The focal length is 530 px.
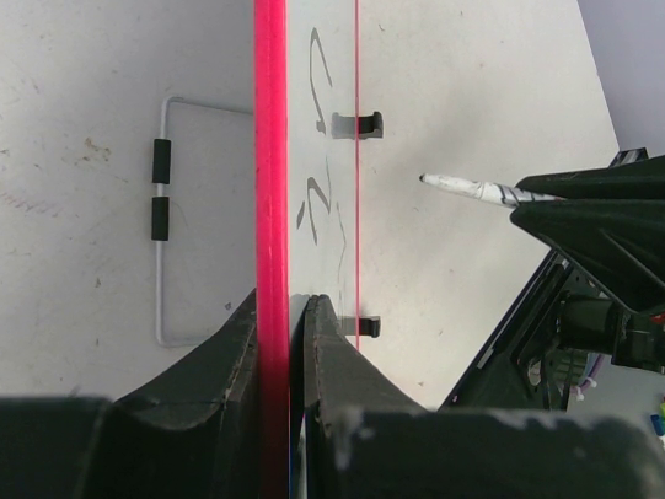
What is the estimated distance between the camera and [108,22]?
294 millimetres

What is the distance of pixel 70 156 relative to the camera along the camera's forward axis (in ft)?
0.930

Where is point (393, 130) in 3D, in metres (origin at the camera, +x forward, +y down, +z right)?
(0.446, -0.099, 0.051)

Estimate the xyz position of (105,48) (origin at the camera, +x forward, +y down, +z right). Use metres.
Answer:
(0.293, -0.114, -0.129)

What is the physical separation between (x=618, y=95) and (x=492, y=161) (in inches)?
12.86

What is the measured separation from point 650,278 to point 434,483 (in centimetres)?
25.9

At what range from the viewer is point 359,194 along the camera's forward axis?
0.412 m

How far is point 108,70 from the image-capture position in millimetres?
295

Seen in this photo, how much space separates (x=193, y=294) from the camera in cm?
33.4

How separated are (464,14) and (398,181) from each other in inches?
7.24

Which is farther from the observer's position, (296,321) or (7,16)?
(7,16)

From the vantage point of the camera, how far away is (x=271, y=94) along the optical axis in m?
0.096

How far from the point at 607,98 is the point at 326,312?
762mm

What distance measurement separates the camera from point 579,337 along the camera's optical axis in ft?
1.958

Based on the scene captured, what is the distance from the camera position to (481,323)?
1.757 ft

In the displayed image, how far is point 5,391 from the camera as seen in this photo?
267 mm

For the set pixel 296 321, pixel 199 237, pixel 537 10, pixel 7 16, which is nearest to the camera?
pixel 296 321

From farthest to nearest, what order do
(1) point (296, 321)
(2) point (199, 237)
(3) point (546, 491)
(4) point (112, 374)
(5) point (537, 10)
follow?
1. (5) point (537, 10)
2. (2) point (199, 237)
3. (4) point (112, 374)
4. (1) point (296, 321)
5. (3) point (546, 491)

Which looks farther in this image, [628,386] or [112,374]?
[628,386]

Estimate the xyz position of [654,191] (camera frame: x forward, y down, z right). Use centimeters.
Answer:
(24.1, -2.6, 14.3)

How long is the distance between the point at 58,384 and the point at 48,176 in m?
0.113

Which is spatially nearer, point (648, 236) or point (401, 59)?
point (648, 236)

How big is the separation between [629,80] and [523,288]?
1.151ft
